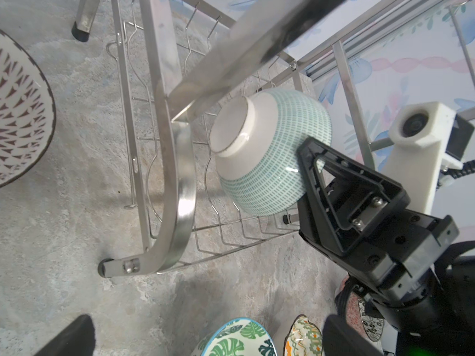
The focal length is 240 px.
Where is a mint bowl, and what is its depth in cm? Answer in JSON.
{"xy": [270, 149], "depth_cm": 17.4}
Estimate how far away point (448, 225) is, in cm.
15.5
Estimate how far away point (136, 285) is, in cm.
23.5
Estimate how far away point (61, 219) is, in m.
0.21
